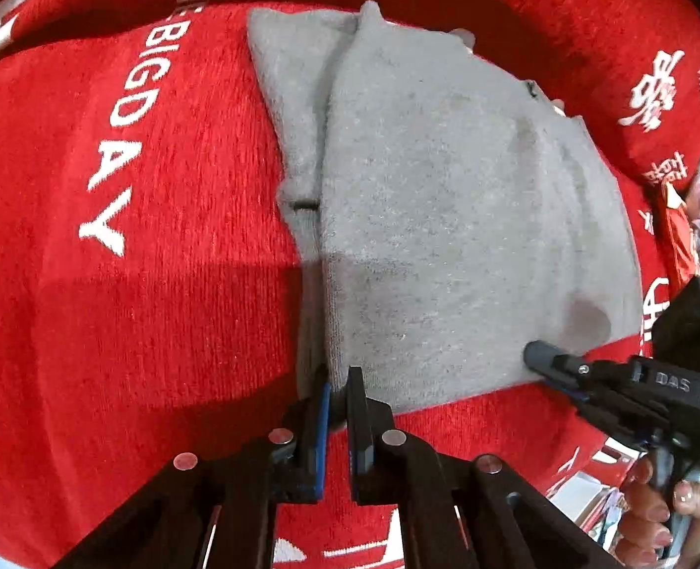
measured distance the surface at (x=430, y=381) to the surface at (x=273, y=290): 3.4 inches
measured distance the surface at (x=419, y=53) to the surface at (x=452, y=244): 6.7 inches
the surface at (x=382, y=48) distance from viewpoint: 6.9 inches
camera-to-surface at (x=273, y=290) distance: 5.1 inches
